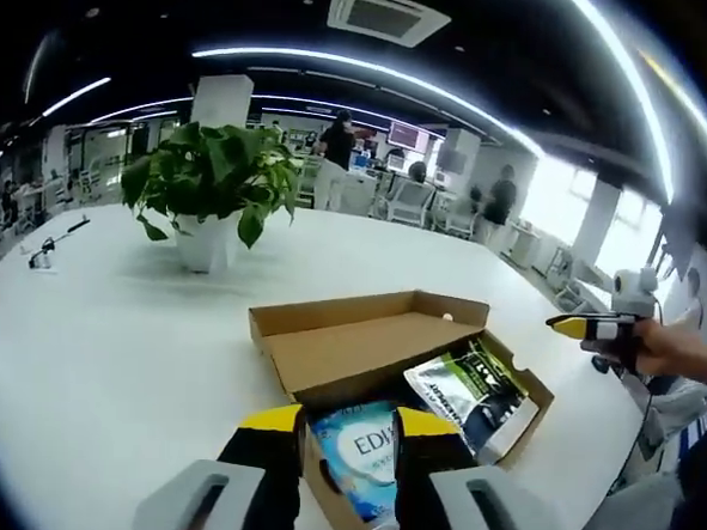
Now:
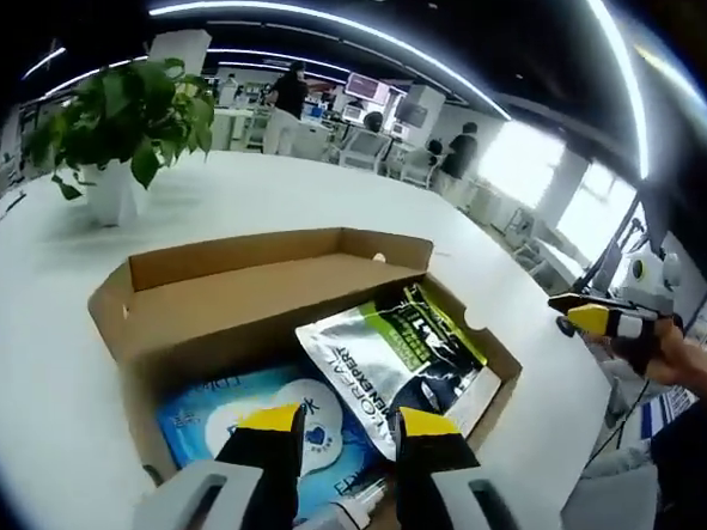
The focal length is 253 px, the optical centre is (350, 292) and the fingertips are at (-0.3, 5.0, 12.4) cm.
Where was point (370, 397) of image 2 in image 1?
[452, 416]
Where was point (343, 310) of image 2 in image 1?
[431, 359]
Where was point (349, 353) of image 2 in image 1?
[438, 388]
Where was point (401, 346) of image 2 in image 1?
[469, 383]
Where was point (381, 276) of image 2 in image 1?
[453, 334]
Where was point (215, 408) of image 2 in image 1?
[343, 428]
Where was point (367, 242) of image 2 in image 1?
[438, 304]
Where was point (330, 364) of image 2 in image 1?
[427, 395]
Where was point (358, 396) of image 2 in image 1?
[445, 416]
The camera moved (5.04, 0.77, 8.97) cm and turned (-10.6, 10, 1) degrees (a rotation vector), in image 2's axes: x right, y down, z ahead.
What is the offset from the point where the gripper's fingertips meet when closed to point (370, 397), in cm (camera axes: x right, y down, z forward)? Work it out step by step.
Same point in image 1: (452, 416)
Lens distortion: too large to triangulate
Estimated depth ≈ 16.5 cm
Right of the camera ≈ 1.4 cm
Down from the camera ≈ 7.3 cm
From the fingertips = (right, down, depth) - fingertips = (1.4, 7.3, 16.5) - (-0.3, 5.0, 12.4) = (1.7, 2.3, 4.1) cm
Between the fingers? no
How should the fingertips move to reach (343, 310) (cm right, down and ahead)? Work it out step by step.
Same point in image 1: (431, 359)
Lens distortion: too large to triangulate
Estimated depth ≈ 21.1 cm
Right of the camera = (x - centre x) * depth / focal length = (343 - 350) * 21.1 / 253 = -0.6 cm
Down from the camera = (y - centre y) * depth / focal length = (310 - 292) * 21.1 / 253 = 1.5 cm
From the fingertips = (right, down, depth) - fingertips = (-0.6, 1.5, 21.1) - (-0.3, 5.0, 12.4) = (-0.3, -3.5, 8.7) cm
Between the fingers? no
